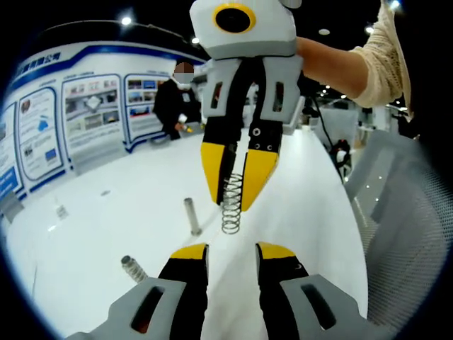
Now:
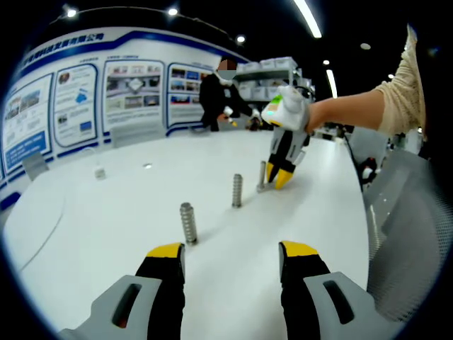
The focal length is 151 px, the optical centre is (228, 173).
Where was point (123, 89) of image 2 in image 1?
[82, 109]
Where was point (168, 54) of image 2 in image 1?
[124, 66]
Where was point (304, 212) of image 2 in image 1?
[280, 225]
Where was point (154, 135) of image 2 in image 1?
[116, 154]
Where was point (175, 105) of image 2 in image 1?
[135, 118]
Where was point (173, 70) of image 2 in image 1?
[130, 82]
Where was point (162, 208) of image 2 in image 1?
[119, 248]
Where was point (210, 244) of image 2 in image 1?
hidden
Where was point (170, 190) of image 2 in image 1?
[127, 223]
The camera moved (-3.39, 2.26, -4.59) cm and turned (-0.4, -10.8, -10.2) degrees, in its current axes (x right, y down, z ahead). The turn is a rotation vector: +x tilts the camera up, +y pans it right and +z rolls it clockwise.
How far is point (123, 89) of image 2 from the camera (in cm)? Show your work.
Same point in image 1: (82, 109)
Lens distortion: too large to triangulate
Depth ≈ 139.5 cm
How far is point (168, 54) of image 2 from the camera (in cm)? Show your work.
Same point in image 1: (124, 66)
Lens distortion: too large to triangulate
Depth ≈ 165.1 cm
